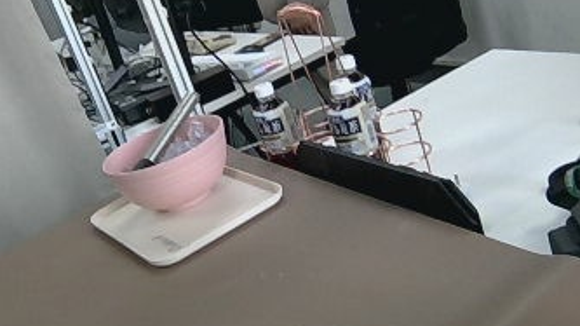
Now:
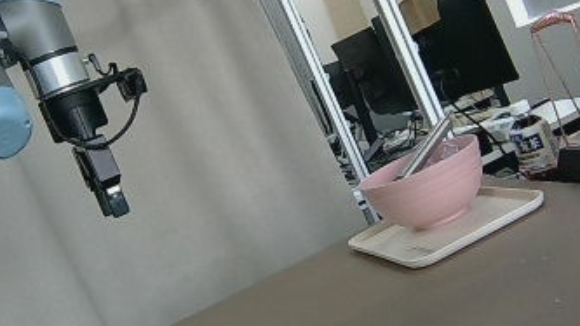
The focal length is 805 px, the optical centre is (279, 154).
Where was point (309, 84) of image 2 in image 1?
[46, 9]
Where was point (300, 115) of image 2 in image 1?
[37, 48]
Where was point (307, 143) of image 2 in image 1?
[45, 78]
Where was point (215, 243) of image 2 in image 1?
out of view
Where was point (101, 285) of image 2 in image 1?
out of view
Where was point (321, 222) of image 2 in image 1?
[60, 162]
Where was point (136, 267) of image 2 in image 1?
out of view
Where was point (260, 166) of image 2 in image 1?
out of view
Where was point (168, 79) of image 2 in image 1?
out of view
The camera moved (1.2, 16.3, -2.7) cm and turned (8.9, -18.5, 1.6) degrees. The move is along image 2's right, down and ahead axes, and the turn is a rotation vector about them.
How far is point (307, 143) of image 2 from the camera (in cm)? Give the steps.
Same point in image 1: (45, 78)
Lens distortion: small
With the camera's turn undone = (45, 78) rotated by (-8.9, 18.5, -1.6) degrees = (312, 208)
Parallax in y = 208 − 143 = 65 px
Pixels from centre = 208 − 154 = 54 px
Depth = (focal length × move down − pixels from centre × move ahead) ÷ parallax = (805 × 16.3 − 54 × (-2.7)) ÷ 65 = (13121.5 − (-145.8)) ÷ 65 = 13267.3 ÷ 65 = 204.1 cm
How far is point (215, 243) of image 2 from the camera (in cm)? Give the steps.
Same point in image 1: out of view, so can't triangulate
Estimated depth ≈ 197.7 cm
